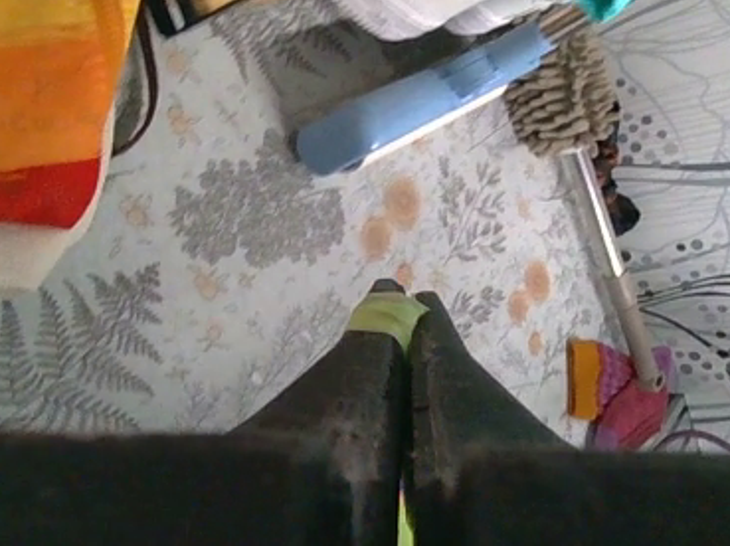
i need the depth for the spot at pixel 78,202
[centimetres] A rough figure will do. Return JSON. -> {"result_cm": 35}
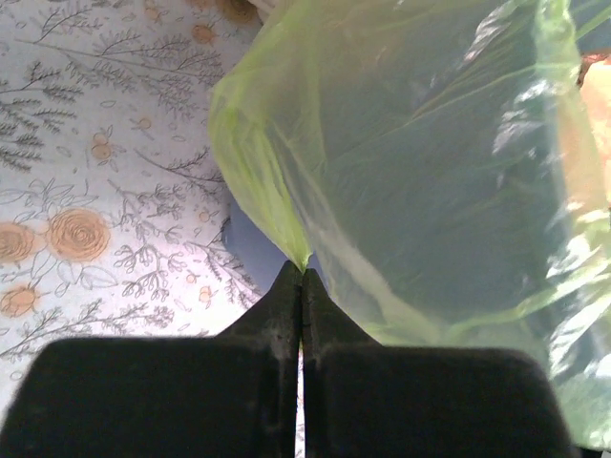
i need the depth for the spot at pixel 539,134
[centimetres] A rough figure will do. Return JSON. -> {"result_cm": 11}
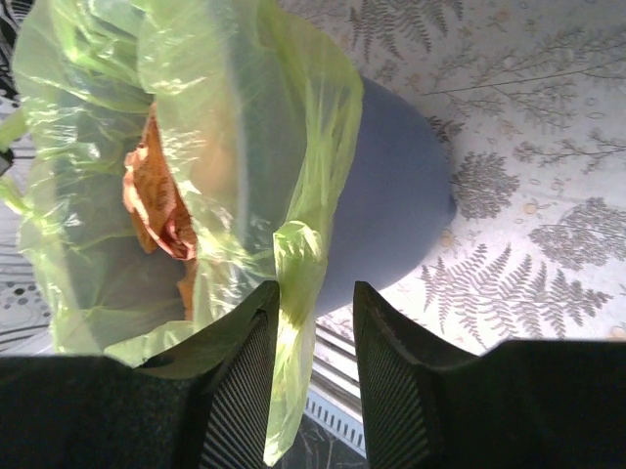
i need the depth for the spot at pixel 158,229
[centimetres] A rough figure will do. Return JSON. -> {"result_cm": 24}
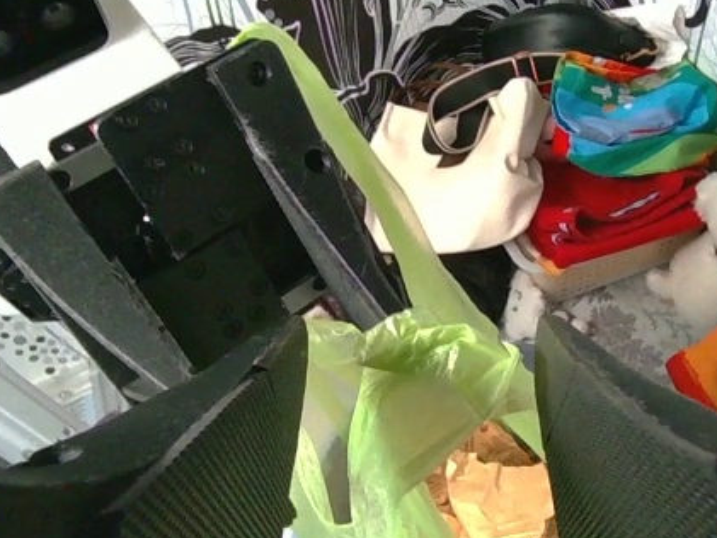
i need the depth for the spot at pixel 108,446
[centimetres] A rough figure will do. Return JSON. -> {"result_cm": 8}
